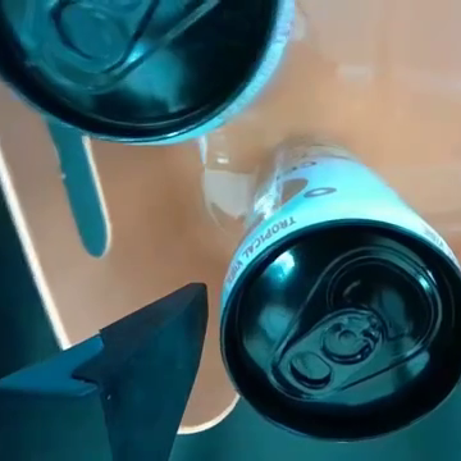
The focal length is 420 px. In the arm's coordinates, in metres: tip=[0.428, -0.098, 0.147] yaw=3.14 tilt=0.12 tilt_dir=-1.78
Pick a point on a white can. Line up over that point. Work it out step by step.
White can: at (345, 319)
Spot straight below the gripper: (329, 306)
Error right in the picture ≈ 0.000 m
Error up in the picture ≈ 0.007 m, after correcting for the viewing angle (in raw pixels, the point is below the landing spot)
Picture right, in the arm's axes = (cos(yaw), sin(yaw)) = (cos(3.14), sin(3.14)) = (-1.000, 0.002)
Picture up, in the arm's axes = (-sin(yaw), cos(yaw)) = (-0.002, -1.000)
Move = error right × picture right + error up × picture up = 0.000 × (-1.000, 0.002) + 0.007 × (-0.002, -1.000) = (0.000, -0.007) m
New position = tip + move = (0.428, -0.098) + (0.000, -0.007) = (0.428, -0.105) m
Distance to move = √(0.000² + (-0.007)²) = 0.007 m
Lined up before the move (within 0.02 m)? 0.007 < 0.02, so yes
